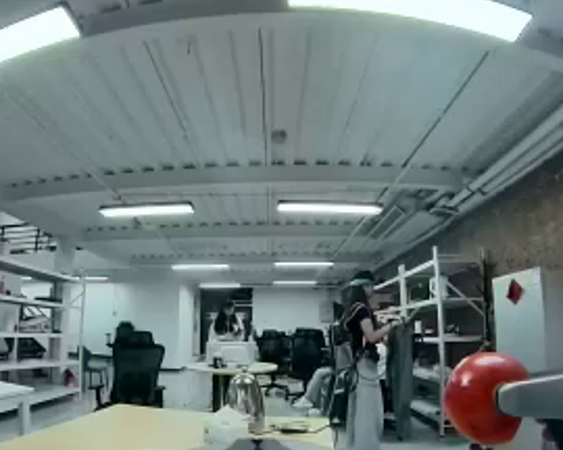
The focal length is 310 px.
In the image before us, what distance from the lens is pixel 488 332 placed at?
2773 mm

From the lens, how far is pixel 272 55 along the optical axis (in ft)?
6.82

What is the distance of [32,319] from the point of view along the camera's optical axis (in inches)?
128.36

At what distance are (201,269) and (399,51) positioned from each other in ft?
14.35

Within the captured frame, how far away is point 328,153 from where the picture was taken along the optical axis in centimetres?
323.0

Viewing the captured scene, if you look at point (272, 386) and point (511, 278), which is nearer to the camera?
point (511, 278)

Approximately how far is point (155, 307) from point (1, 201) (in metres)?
2.96

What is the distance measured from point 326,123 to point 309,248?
2.87 metres

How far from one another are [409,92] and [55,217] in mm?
4805

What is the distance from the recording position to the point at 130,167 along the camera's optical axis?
10.718 ft

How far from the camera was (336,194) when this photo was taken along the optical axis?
13.669 feet

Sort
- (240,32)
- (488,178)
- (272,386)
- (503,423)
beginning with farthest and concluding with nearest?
1. (272,386)
2. (488,178)
3. (240,32)
4. (503,423)

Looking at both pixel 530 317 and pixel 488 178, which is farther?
pixel 488 178

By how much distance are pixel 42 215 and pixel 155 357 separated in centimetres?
303.7

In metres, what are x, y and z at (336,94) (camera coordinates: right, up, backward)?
(0.430, 1.017, -2.453)

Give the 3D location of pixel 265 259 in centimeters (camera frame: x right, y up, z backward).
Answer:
(-25.8, -57.0, -528.0)

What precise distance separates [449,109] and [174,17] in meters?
2.20

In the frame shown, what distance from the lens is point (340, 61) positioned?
7.014 feet

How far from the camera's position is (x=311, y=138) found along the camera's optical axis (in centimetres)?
299.9

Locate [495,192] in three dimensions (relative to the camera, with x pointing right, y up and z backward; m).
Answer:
(2.266, 0.422, -3.125)

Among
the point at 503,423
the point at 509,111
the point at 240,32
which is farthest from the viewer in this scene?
the point at 509,111

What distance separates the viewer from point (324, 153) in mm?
3247
